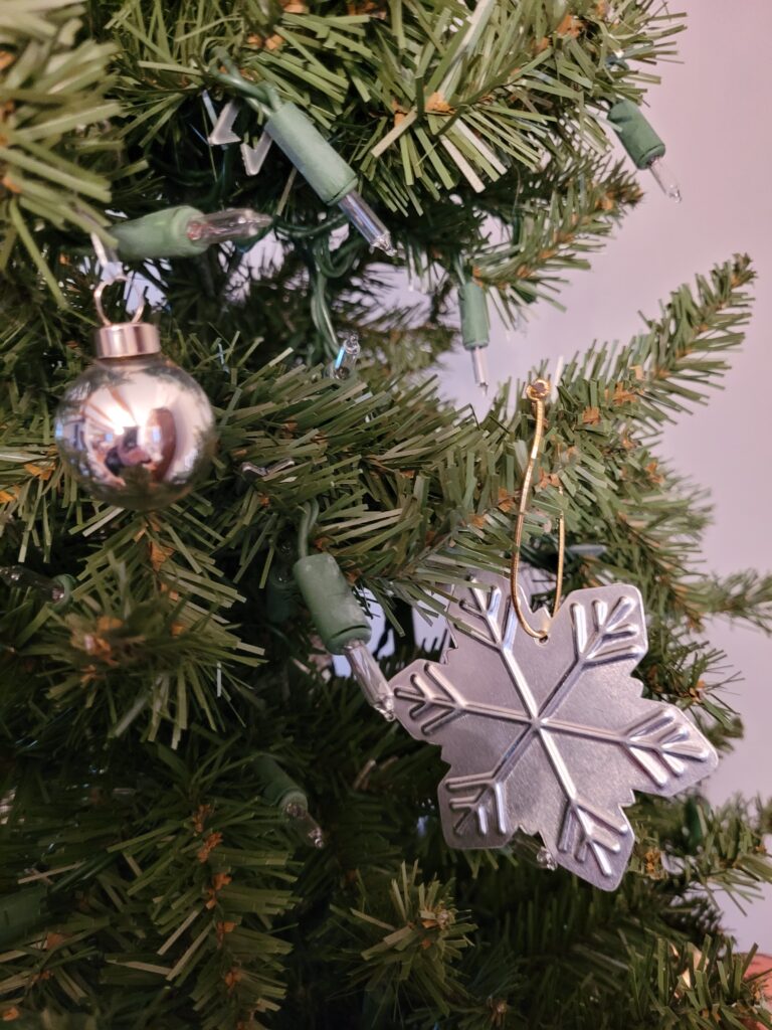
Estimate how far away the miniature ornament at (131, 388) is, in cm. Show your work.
Endpoints: (101, 284), (101, 500)
True span ≈ 5.2 cm
Apparent span = 500 − 284 = 216 px
Focal length ≈ 770 px
Distance from the camera = focal length × true span / apparent span = 770 × 5.2 / 216 = 18.5 cm
